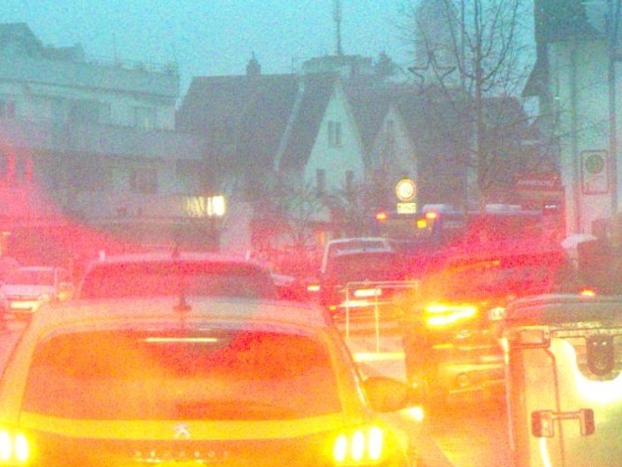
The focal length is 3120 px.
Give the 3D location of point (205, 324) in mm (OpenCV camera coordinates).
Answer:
(-378, 320, 11081)

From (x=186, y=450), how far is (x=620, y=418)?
5.24 m

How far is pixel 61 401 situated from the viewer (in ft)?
34.8

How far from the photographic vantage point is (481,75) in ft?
116

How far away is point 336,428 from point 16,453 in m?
1.10

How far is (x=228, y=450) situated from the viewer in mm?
10508

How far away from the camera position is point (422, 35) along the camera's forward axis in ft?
116

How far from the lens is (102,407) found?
34.7 ft

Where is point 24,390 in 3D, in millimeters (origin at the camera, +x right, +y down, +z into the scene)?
(-1012, 552, 10980)

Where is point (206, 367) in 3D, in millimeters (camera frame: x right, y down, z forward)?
(-361, 458, 10754)

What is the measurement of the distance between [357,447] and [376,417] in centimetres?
13

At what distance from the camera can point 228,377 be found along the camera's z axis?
10684 millimetres

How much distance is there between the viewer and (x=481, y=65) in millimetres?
35376

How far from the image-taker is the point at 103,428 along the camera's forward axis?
10.6m

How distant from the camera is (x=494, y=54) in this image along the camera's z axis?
3543 cm
